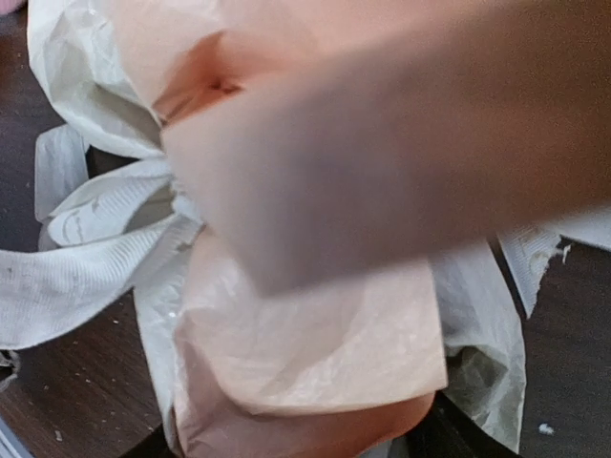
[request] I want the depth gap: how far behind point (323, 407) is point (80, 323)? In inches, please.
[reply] 2.6
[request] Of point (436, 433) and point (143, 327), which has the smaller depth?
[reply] point (436, 433)
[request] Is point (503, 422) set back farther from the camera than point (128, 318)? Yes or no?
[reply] no
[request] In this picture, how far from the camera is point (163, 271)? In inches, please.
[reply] 4.6
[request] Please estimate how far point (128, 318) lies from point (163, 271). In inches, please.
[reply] 1.2
